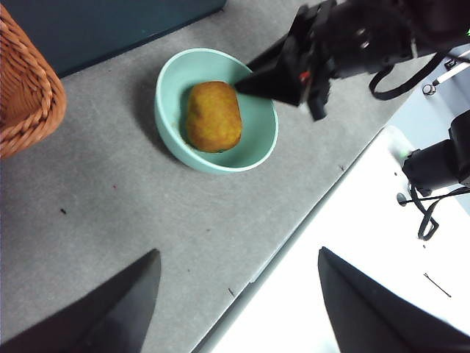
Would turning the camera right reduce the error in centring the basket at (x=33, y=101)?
no
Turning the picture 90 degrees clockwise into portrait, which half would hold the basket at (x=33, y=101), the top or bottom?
top
